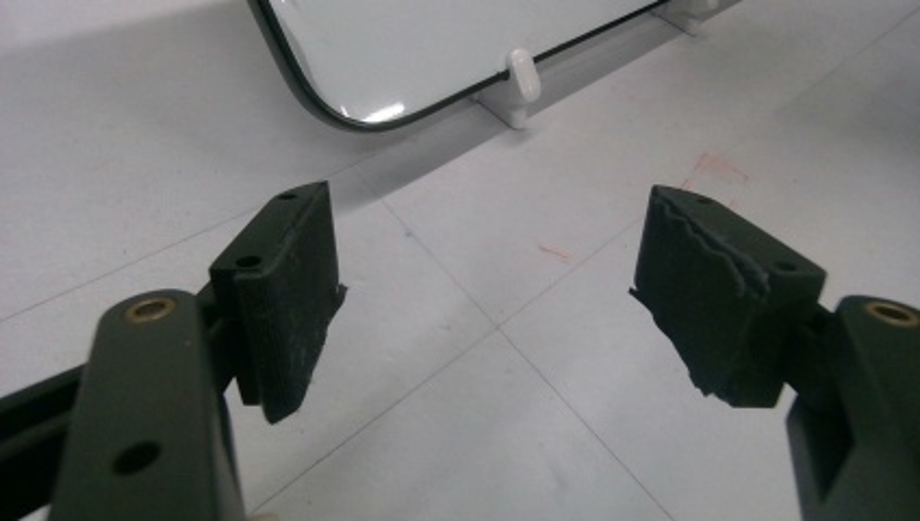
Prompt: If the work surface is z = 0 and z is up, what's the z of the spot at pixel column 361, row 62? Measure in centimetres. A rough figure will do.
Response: 5

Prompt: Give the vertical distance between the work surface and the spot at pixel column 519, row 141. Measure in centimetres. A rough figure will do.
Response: 0

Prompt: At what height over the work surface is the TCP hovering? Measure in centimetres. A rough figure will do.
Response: 6

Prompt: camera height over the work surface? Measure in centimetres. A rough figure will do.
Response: 15

